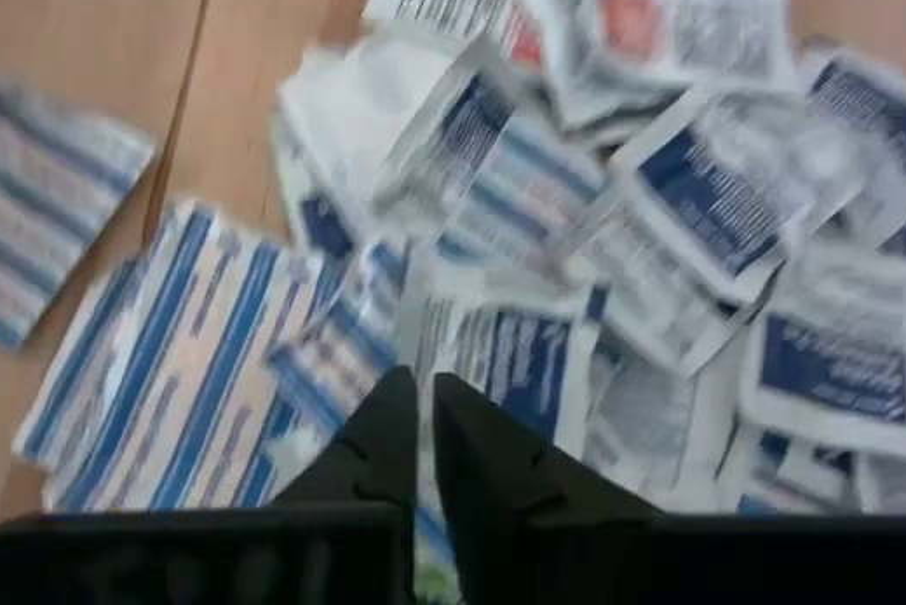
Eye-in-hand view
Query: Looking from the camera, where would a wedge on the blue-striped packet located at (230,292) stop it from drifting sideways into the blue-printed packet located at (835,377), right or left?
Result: Right
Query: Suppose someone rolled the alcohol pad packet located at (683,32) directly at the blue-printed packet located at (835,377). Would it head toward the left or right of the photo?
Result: Right
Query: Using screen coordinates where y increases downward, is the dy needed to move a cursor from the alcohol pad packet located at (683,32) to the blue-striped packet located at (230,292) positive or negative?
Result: Positive
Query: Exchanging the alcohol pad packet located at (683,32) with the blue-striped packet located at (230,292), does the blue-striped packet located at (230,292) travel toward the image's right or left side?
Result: Right
